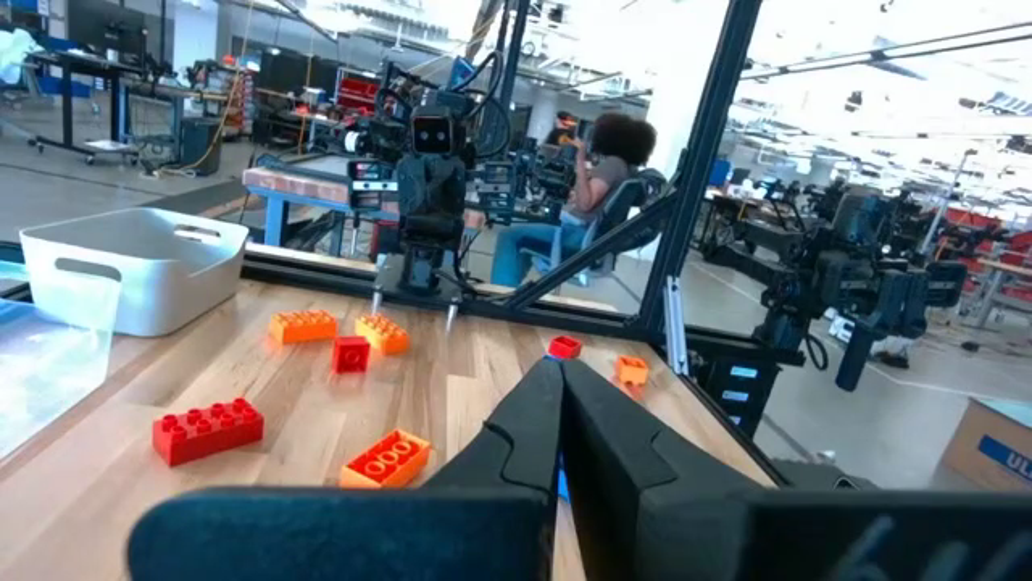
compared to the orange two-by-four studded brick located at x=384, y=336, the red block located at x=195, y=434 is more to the left in this shot.
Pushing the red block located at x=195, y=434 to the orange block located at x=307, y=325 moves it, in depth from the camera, farther
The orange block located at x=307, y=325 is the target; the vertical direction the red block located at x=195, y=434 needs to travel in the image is up.
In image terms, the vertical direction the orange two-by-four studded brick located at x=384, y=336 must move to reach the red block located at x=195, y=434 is down.
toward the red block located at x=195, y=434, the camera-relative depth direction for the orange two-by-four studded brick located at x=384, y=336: closer
